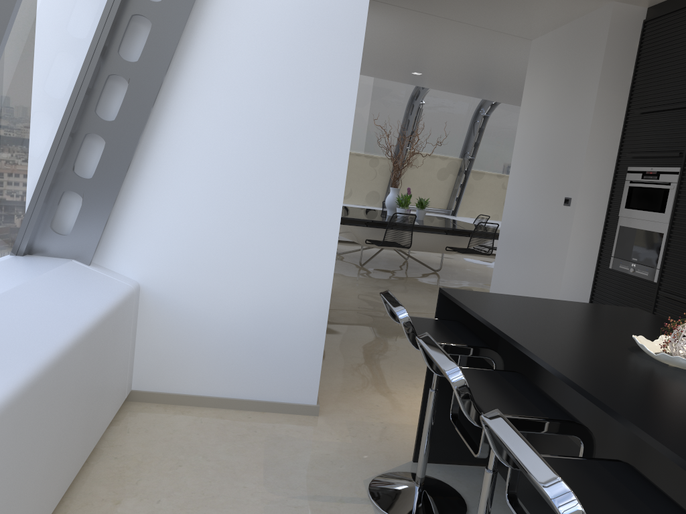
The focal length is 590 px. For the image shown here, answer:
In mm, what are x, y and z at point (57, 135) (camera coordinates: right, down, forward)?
(-1288, -548, 2677)

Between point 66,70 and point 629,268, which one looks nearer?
point 66,70

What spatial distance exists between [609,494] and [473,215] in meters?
11.9

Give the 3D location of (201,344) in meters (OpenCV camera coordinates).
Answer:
(-0.74, 0.46, 3.11)

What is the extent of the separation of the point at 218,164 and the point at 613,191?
3385 mm

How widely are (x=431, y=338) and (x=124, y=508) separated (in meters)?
1.32

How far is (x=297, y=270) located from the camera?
3105mm

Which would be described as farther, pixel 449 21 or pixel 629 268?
pixel 449 21

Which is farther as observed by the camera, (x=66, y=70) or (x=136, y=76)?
(x=136, y=76)

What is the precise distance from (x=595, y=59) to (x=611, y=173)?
0.93 meters

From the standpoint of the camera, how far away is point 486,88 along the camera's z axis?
9206 mm

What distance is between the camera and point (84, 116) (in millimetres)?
2790

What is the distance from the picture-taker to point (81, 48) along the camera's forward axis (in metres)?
2.54

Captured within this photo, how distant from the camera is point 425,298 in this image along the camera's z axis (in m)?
6.93

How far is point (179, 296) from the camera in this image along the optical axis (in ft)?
10.0

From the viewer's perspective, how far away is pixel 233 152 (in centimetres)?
298

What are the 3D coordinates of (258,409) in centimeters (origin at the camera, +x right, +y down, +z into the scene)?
(-45, 82, 318)

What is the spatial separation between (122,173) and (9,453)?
1573mm

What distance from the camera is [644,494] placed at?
48.5 inches

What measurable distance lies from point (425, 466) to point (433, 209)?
10.2m

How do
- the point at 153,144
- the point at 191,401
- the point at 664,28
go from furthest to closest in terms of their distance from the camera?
the point at 664,28 > the point at 191,401 > the point at 153,144

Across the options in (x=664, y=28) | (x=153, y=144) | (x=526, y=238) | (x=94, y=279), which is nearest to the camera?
(x=94, y=279)

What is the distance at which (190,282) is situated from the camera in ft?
10.0
